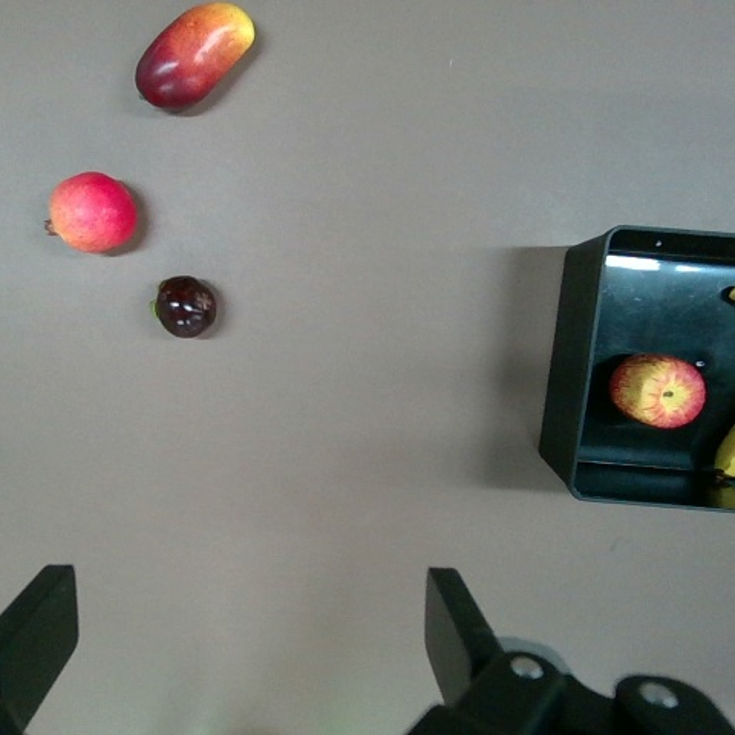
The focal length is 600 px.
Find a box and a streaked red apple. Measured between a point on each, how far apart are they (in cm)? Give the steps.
Box: at (645, 290), depth ≈ 59.7 cm
Streaked red apple: at (659, 389), depth ≈ 54.6 cm
Gap across the image ≈ 10.1 cm
Depth gap = 59.7 - 54.6 = 5.1 cm
Distance = √(gap across the image² + depth gap²) = √(10.1² + 5.1²) = 11.3 cm
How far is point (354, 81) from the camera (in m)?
0.582
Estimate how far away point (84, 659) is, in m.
0.684
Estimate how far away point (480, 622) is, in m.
0.122
